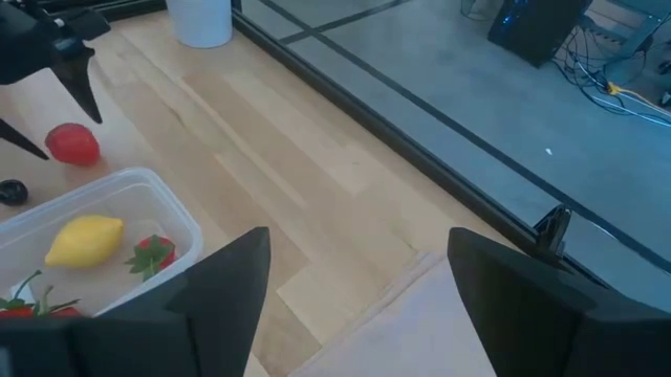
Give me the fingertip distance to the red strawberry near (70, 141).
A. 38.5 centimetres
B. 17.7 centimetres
A
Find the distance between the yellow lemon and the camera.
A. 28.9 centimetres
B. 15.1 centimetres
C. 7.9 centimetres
A
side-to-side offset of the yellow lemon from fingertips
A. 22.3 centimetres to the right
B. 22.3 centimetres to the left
B
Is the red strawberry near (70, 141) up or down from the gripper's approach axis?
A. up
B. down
B
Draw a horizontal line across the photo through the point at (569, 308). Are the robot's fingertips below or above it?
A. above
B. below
A
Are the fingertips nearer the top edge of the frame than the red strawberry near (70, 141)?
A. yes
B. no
B
